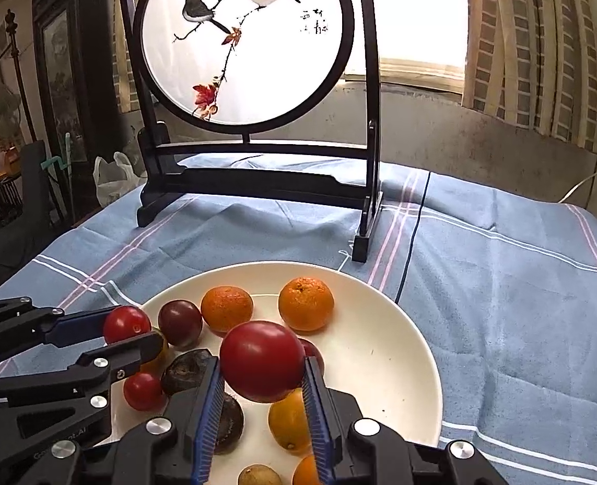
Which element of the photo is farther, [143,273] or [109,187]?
[109,187]

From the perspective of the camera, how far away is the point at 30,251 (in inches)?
55.44

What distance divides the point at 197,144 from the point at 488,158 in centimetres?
88.4

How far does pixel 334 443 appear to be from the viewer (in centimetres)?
6.8

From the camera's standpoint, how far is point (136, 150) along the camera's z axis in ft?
4.676

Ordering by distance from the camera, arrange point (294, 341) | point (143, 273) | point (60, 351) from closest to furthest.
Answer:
point (294, 341)
point (60, 351)
point (143, 273)

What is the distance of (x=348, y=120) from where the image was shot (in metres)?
1.036

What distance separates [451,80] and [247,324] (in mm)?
1015

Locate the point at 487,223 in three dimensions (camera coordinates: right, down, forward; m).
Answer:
(0.283, -0.036, 0.424)

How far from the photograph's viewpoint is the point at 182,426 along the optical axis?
0.071m

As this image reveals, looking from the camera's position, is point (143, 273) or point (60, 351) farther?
point (143, 273)

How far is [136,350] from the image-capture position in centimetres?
14.5

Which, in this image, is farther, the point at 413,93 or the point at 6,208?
the point at 6,208

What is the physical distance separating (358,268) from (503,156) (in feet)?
2.739

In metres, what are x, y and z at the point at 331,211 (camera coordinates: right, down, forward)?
(0.048, -0.046, 0.463)

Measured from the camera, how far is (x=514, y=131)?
0.797m

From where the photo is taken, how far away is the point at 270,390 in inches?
4.08

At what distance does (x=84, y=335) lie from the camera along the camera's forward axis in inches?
6.06

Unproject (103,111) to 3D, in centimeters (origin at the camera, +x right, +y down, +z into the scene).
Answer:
(-90.7, -67.0, 125.2)

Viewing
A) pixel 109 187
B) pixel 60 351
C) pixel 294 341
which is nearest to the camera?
pixel 294 341

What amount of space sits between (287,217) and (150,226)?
21.6cm

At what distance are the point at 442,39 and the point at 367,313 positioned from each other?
98.0 cm

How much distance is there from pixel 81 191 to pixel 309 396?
1821mm
